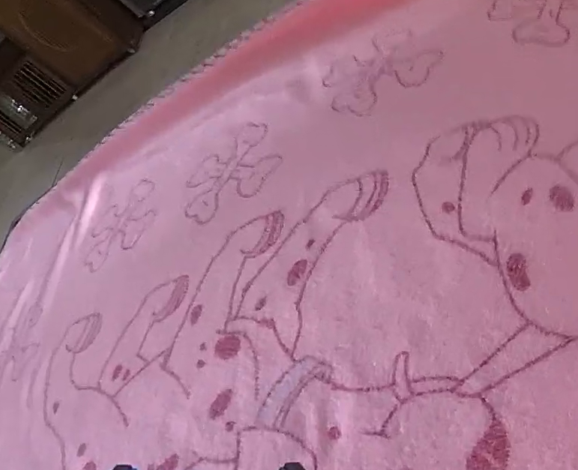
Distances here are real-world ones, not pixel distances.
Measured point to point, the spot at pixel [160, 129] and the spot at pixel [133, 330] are 6.2 in apart.
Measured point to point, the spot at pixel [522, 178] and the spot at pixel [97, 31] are 79.9 in apart.
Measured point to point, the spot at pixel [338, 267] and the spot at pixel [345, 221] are 0.8 in apart.
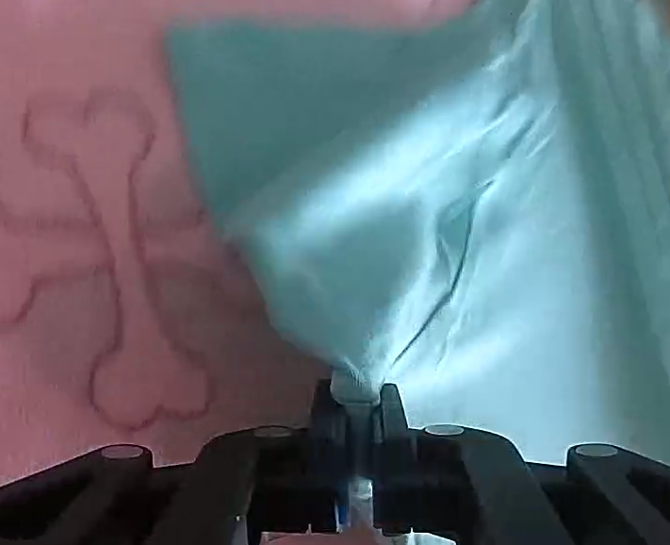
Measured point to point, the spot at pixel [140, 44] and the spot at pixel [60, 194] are 2.1 in apart.
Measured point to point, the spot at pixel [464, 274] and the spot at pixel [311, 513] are 5.7 in apart.
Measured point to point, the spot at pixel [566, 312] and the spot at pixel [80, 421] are 7.5 in apart.
